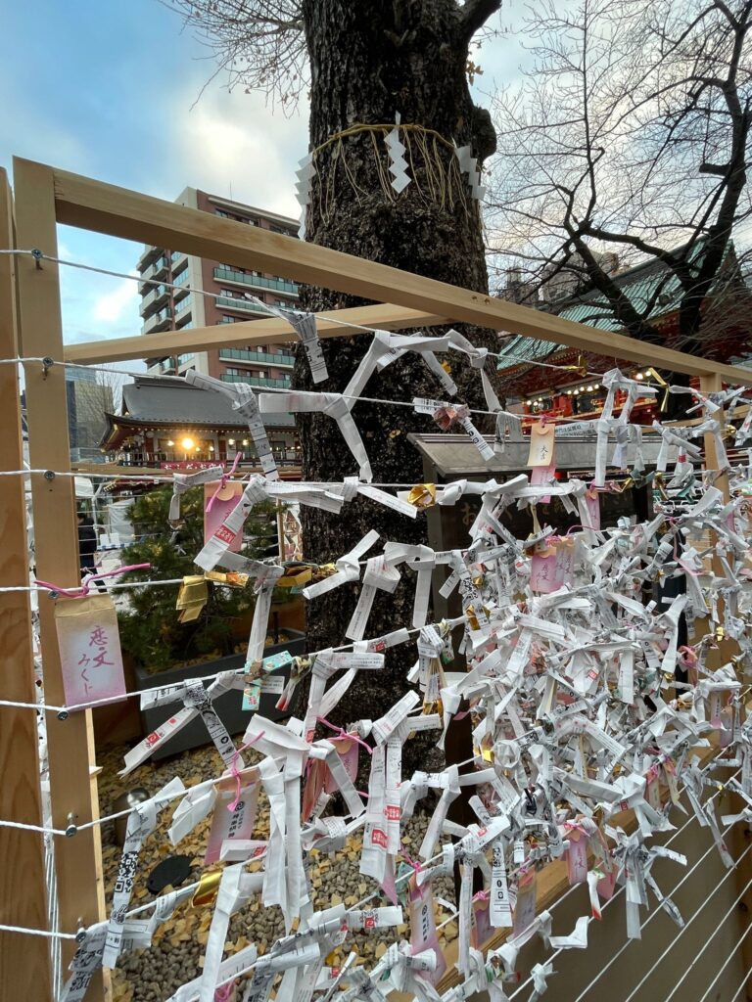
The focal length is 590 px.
- What's the 3D distance the vertical wooden post at (55, 557) to the planter box at (220, 705), in m?
- 1.93 m
- How far back from the vertical wooden post at (55, 557) is the planter box at (220, 705) along the optical axis, in m?
- 1.75 m
- Less than 1 m between the lens and the point at (413, 251)? (yes/no)
- no
- distance from camera to the point at (712, 58), in m?
- 3.44 m
- Say the depth of the point at (135, 214). Report lengths in m.
- 0.66 m
- What's the z-distance of the point at (329, 28) from the camera, in m?
- 1.66 m
